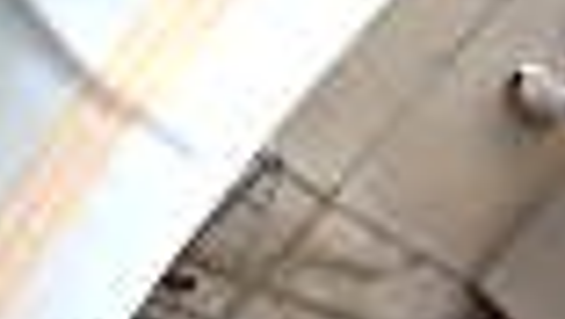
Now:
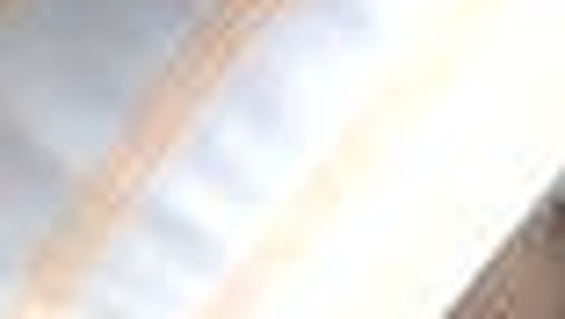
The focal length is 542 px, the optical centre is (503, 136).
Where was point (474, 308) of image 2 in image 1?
[415, 195]
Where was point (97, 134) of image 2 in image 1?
out of view
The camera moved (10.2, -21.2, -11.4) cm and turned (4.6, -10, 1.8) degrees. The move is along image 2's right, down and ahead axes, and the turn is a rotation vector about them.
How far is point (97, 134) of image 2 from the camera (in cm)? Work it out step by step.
In image 1: out of view, so can't triangulate
Depth by eye ≈ 14.1 cm
